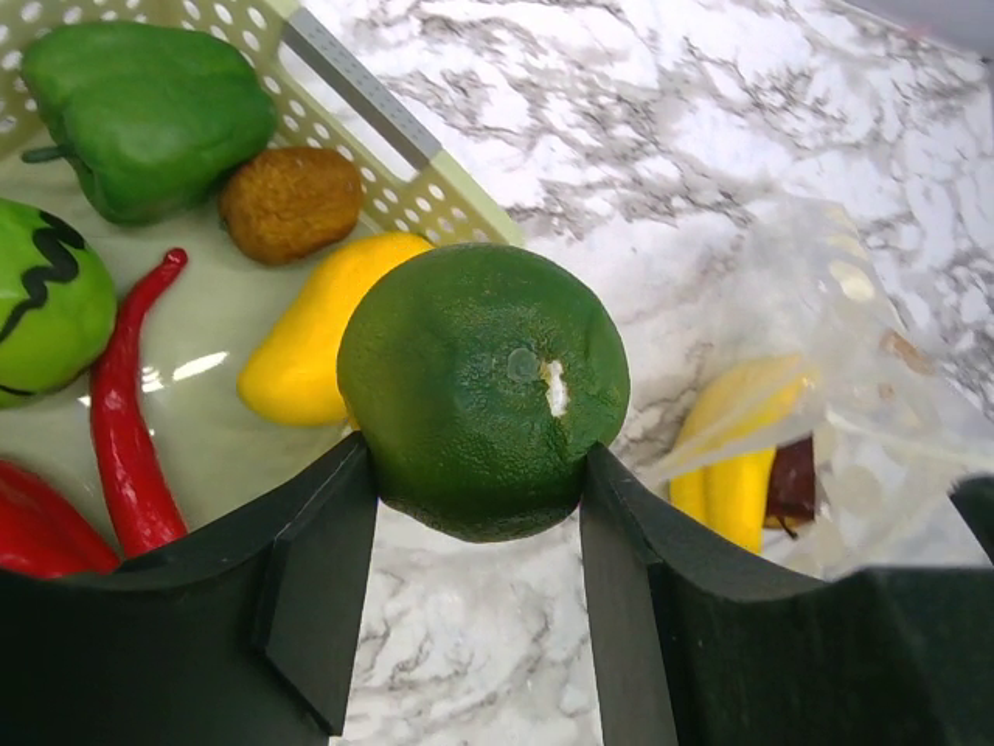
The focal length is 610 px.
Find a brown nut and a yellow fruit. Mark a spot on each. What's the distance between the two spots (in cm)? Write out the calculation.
Brown nut: pixel (291, 202), depth ~ 27.7 cm
Yellow fruit: pixel (311, 334), depth ~ 27.5 cm
Gap across the image ~ 6.2 cm
Depth gap = 27.7 - 27.5 = 0.2 cm
Total distance = sqrt(gap across the image**2 + depth gap**2) = sqrt(6.2**2 + 0.2**2) = 6.2 cm
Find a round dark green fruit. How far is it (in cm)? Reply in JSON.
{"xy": [482, 389], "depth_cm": 12.7}
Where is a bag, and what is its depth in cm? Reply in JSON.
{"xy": [847, 350], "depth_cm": 36.2}
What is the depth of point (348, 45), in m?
0.343
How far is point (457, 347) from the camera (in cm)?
12.8
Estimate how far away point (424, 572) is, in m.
0.346
